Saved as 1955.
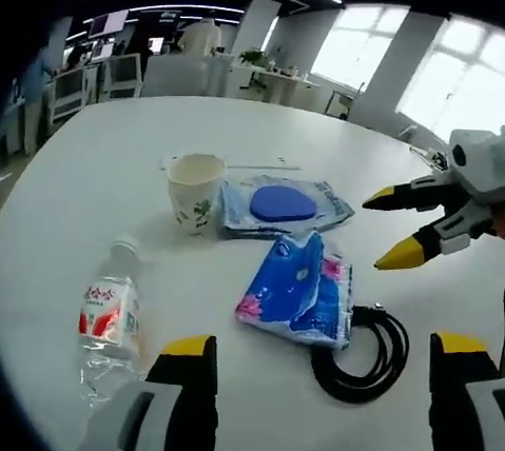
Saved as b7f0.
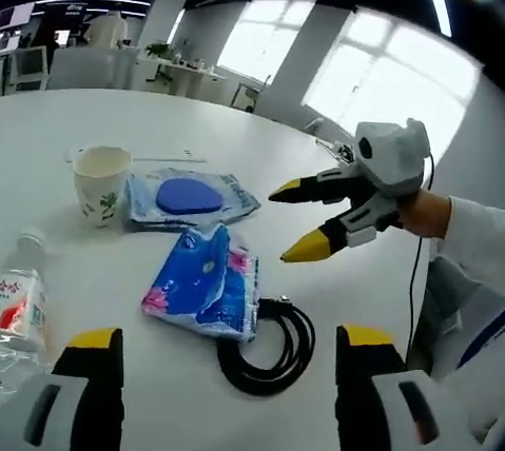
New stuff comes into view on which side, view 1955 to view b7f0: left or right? right
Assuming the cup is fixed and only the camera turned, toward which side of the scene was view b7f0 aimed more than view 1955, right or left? right
